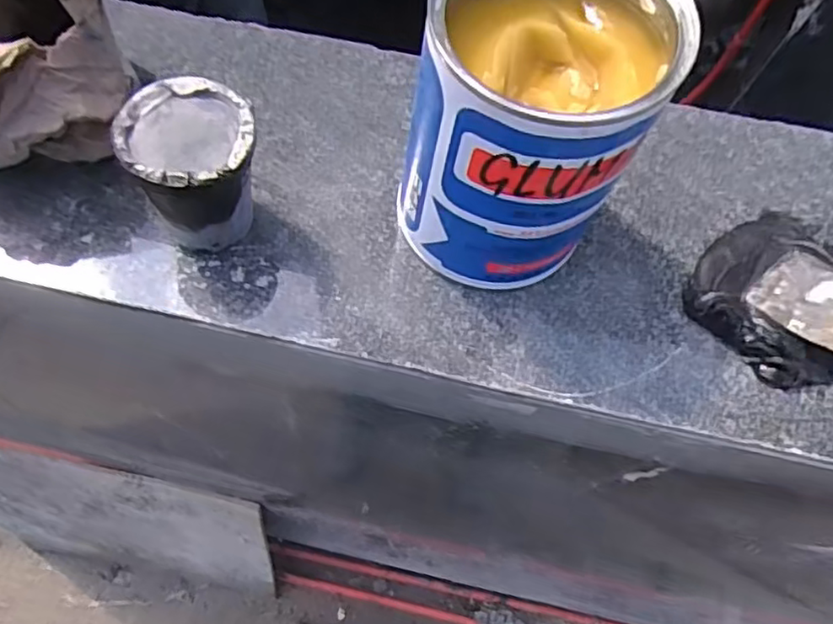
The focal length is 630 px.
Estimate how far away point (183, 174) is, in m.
0.288
